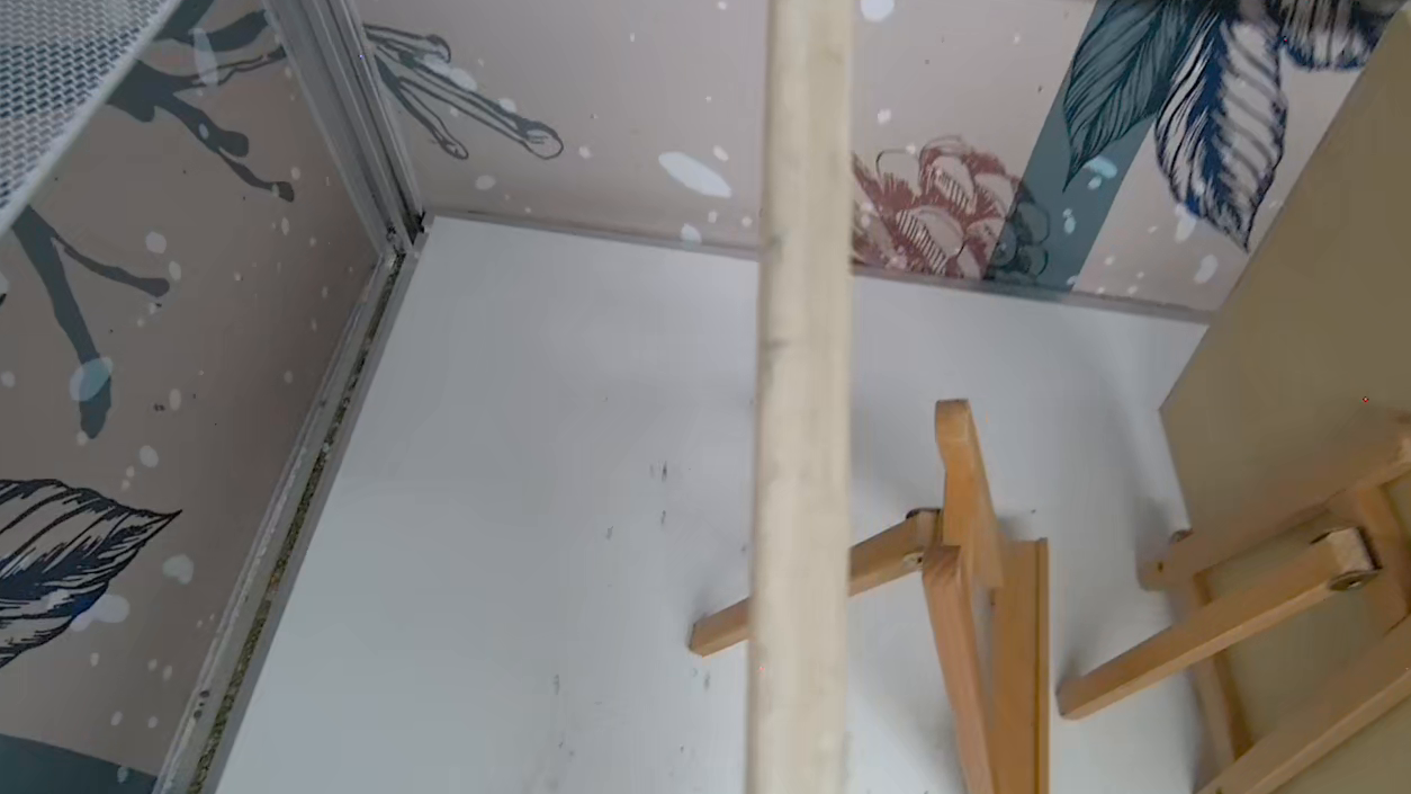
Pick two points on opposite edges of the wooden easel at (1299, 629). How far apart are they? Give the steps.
Actual size ≈ 14.4 cm
Endpoints: (1209, 526), (1376, 718)
Size in pixels = √((1376 − 1209)² + (718 − 526)²) = 254 px
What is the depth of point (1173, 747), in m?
0.521
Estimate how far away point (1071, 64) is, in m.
0.567
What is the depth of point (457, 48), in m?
0.580
